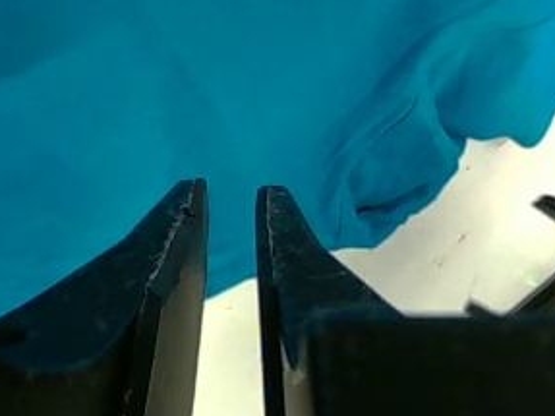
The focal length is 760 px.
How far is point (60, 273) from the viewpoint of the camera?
0.21m

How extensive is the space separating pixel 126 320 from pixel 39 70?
0.344 feet

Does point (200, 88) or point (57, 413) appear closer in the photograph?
point (57, 413)

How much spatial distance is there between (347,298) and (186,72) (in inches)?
4.85

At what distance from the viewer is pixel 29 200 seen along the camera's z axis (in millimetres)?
189

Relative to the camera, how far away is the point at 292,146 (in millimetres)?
241

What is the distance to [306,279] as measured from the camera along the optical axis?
0.316 feet

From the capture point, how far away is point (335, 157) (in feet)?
0.83

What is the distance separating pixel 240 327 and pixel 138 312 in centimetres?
20.7

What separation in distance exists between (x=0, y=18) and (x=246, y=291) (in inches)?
5.86

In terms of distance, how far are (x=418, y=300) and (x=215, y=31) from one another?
226 mm

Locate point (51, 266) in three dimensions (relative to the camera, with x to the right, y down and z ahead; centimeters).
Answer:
(-6.1, 1.5, 20.6)

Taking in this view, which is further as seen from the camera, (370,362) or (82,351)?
(82,351)

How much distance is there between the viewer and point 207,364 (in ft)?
0.94

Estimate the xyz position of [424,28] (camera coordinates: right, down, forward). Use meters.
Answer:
(0.049, -0.060, 0.250)

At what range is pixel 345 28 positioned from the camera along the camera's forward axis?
22.8 centimetres

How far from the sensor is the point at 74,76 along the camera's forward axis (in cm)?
17.7

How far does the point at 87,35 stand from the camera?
17.3 centimetres

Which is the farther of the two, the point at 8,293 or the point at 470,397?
the point at 8,293

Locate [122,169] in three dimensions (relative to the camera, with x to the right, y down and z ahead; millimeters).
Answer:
(-42, -11, 204)

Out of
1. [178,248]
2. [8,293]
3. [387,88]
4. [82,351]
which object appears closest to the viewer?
[82,351]

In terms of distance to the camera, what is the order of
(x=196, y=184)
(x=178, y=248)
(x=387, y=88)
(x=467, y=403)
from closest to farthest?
(x=467, y=403) < (x=178, y=248) < (x=196, y=184) < (x=387, y=88)
